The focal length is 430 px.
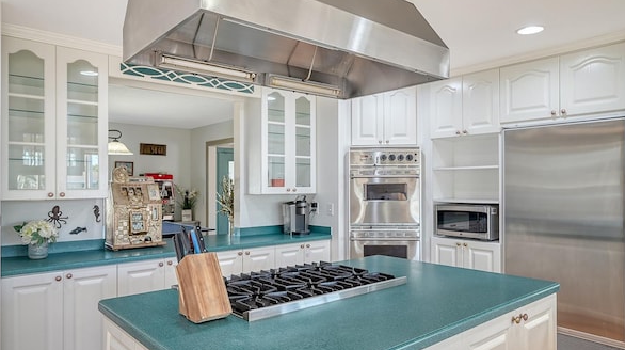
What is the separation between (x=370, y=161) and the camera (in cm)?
391

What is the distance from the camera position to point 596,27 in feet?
9.25

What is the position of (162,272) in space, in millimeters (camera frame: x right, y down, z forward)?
(-1082, 706, 3125)

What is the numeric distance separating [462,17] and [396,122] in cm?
140

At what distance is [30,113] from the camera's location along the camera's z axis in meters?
2.94

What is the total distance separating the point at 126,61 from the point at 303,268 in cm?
126

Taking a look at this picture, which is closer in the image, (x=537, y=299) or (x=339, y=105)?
(x=537, y=299)

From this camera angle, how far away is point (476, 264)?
3.64m

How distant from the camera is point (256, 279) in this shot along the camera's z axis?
6.39ft

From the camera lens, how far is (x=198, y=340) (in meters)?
1.30

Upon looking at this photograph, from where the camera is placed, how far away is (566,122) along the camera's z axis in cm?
316

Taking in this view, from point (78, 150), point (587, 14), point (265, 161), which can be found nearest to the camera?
point (587, 14)

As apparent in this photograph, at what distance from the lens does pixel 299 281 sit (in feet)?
6.25

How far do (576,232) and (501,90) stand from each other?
126 centimetres

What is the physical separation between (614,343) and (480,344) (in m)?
2.00

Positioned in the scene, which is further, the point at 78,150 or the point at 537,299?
the point at 78,150

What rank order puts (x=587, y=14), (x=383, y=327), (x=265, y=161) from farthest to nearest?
(x=265, y=161), (x=587, y=14), (x=383, y=327)

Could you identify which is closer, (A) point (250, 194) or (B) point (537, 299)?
(B) point (537, 299)

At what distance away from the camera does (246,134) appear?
4.15 meters

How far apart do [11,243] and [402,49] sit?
2976mm

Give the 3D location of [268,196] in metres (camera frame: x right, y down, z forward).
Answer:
(-0.44, 0.22, 4.28)

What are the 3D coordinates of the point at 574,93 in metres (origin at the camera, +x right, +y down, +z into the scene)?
(1.92, -0.60, 3.11)

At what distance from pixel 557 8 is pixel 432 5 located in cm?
75
